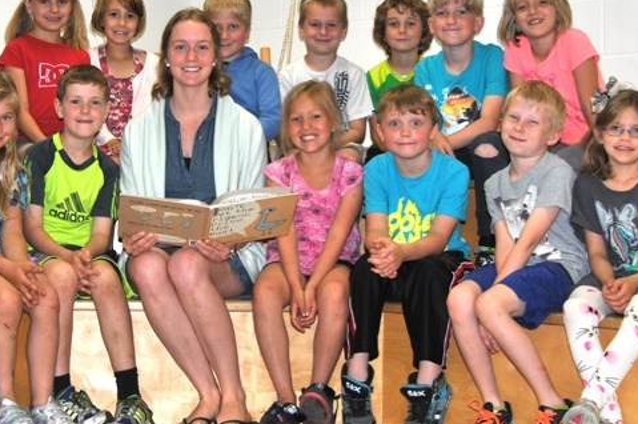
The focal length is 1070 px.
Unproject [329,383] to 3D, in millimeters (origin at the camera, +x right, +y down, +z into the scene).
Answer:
(25, 427, 2710)

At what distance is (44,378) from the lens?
8.19 feet

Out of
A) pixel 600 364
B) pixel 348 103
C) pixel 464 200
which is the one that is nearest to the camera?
pixel 600 364

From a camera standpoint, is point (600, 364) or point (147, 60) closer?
point (600, 364)

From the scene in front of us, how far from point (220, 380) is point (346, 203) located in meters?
0.55

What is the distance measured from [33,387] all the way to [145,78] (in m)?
1.23

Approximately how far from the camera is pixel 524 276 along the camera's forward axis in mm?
2507

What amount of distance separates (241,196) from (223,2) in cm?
106

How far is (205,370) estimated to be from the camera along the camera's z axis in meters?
2.56

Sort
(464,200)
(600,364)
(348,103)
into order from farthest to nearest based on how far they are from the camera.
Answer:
(348,103), (464,200), (600,364)

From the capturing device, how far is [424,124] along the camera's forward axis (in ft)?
8.92

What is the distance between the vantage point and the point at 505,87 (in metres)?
3.23

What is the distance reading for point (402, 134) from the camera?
8.85 ft

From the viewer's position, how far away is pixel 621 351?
2296 mm

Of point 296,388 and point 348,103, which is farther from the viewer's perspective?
point 348,103

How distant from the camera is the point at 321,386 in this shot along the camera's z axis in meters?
2.58

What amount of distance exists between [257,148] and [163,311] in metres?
0.52

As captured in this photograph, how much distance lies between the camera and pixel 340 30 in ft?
11.1

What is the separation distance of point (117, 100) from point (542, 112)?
54.4 inches

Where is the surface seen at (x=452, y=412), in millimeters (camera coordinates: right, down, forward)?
(316, 477, 2614)

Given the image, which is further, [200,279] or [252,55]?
[252,55]

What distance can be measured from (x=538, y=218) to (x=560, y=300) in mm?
198

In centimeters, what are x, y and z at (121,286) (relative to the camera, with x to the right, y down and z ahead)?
(-49, 18, 263)
